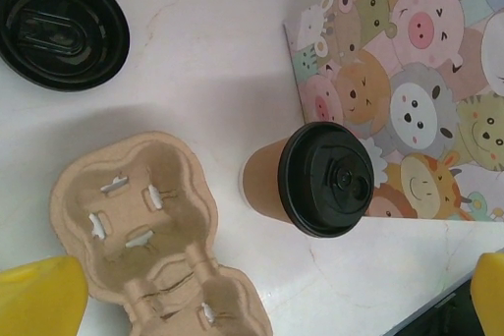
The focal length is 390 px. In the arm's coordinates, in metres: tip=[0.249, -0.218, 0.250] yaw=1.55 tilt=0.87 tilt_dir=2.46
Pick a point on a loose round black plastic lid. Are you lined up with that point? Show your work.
Loose round black plastic lid: pixel (57, 27)
Going straight down, the gripper lands at: (94, 234)
Error right in the picture ≈ -0.036 m
Error up in the picture ≈ 0.147 m
Picture right, in the arm's axes = (cos(yaw), sin(yaw)) = (cos(1.55), sin(1.55)) = (0.021, 1.000)
Picture up, in the arm's axes = (-sin(yaw), cos(yaw)) = (-1.000, 0.021)
Move = error right × picture right + error up × picture up = -0.036 × (0.021, 1.000) + 0.147 × (-1.000, 0.021) = (-0.148, -0.033) m
New position = tip + move = (0.249, -0.218) + (-0.148, -0.033) = (0.101, -0.251) m
Length of the move = √((-0.148)² + (-0.033)²) = 0.152 m
Lined up (within 0.02 m)? 0.152 ≥ 0.02, so no
